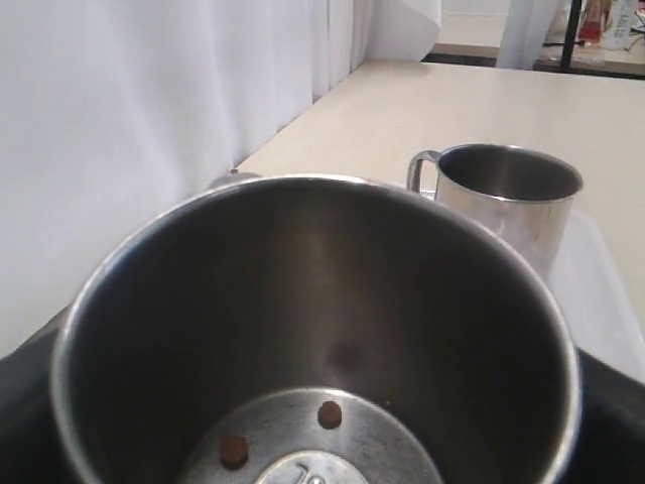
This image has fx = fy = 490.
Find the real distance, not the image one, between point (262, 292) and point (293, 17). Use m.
0.530
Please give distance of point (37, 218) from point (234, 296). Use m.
0.226
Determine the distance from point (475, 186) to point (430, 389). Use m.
0.248
